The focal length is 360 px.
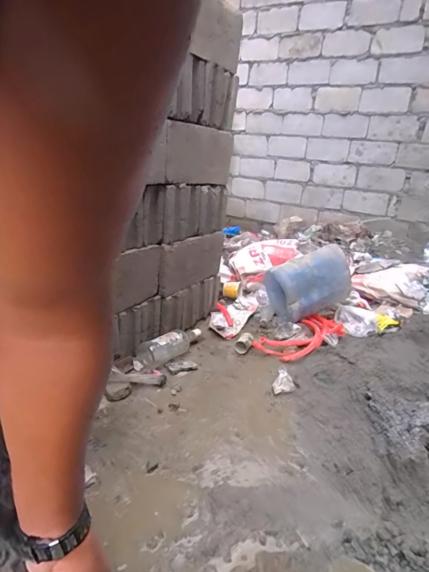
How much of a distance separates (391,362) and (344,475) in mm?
489

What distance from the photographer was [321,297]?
58.48 inches

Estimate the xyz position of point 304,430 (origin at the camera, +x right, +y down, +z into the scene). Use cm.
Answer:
(24.7, 40.1, 99.8)

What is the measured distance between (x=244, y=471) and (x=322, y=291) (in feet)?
2.776

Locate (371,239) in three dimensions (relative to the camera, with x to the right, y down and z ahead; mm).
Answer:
(1154, -342, 2650)

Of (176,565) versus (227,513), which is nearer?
(176,565)

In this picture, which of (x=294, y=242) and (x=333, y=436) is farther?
(x=294, y=242)

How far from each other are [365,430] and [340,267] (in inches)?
28.68

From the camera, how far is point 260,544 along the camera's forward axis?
0.693 metres

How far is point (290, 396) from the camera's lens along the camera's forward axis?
1.130 metres

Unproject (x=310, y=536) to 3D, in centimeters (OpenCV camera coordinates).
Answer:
(18.8, 49.2, 70.9)

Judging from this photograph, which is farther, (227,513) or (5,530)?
(227,513)

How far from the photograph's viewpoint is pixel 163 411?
1037 mm

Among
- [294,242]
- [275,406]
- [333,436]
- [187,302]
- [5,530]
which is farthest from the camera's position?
[294,242]

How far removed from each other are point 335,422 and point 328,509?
0.274 metres

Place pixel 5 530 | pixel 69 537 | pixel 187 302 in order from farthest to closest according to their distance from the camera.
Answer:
pixel 187 302 > pixel 5 530 > pixel 69 537

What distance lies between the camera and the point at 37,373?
30.4 centimetres

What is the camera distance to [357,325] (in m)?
1.524

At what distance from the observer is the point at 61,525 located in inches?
13.60

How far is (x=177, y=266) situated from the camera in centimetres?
128.0

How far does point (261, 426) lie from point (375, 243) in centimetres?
203.2

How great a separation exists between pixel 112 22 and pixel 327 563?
2.751 ft

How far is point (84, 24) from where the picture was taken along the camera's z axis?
18.7 cm
